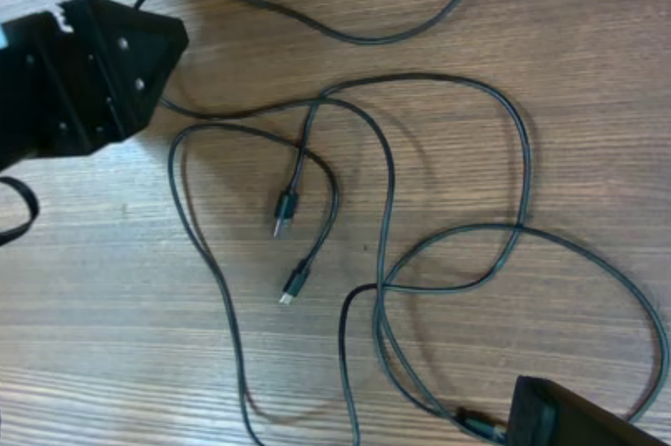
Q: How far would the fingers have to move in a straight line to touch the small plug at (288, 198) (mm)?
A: 248
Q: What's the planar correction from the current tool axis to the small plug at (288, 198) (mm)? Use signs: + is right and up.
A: 15, -65
